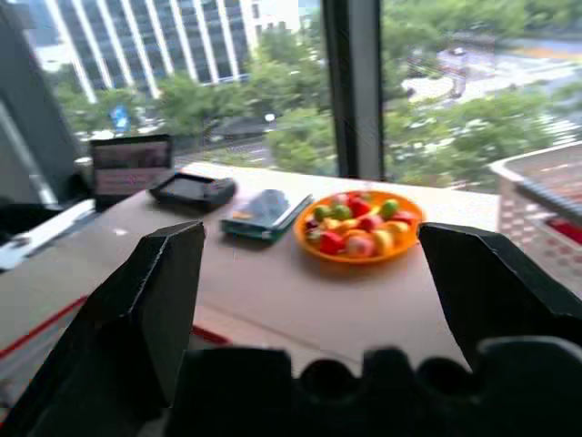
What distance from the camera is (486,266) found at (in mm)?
72

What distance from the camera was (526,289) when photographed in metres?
0.06

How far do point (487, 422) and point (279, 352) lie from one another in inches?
1.17

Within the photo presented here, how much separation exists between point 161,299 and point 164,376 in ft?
0.05

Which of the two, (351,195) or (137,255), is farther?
(351,195)

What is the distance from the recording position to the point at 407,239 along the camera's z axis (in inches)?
18.00

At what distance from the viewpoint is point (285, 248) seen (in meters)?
0.52

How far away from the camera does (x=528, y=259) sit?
7.1cm

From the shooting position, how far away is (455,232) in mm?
86

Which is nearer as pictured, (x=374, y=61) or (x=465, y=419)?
(x=465, y=419)

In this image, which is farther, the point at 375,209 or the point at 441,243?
the point at 375,209

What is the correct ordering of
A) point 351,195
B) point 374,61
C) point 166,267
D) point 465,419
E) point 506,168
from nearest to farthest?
point 465,419 < point 166,267 < point 506,168 < point 351,195 < point 374,61

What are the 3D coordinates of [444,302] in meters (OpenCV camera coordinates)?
(0.039, 0.021, 0.090)

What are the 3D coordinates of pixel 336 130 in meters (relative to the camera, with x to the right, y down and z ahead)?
(0.171, -0.303, 1.241)

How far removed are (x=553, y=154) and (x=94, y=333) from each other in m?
0.47

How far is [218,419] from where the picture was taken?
4.6 centimetres

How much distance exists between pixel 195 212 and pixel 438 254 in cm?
62.8

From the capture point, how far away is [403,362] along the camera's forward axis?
0.185 ft

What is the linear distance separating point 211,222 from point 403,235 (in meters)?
0.34

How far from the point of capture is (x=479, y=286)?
0.07m

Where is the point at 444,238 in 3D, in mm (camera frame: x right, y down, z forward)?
(39, 5, 90)

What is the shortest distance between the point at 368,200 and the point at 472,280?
47.0 cm

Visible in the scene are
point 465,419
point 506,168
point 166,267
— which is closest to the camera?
point 465,419
